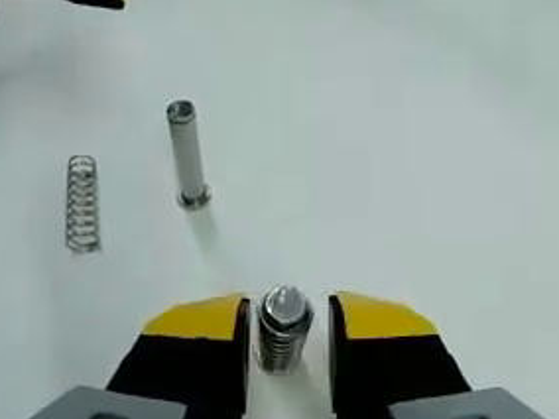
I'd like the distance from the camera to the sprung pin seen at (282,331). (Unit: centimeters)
about 12.4 cm
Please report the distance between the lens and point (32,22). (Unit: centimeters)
about 31.0 cm
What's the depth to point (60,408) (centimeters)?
about 5.8 cm
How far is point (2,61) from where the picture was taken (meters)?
about 0.270 m
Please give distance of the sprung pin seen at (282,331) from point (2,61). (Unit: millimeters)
about 307 mm
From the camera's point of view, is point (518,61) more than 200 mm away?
yes
